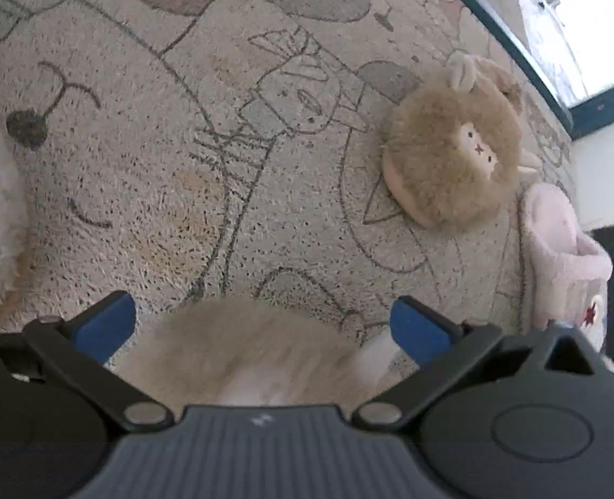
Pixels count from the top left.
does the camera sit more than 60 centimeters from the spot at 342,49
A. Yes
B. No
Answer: B
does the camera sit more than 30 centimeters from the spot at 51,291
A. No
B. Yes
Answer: A
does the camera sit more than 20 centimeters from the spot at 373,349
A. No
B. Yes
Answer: B
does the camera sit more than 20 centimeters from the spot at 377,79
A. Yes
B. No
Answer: A
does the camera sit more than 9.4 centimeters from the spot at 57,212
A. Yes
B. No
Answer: A
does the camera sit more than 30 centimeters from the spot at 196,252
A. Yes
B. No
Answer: B
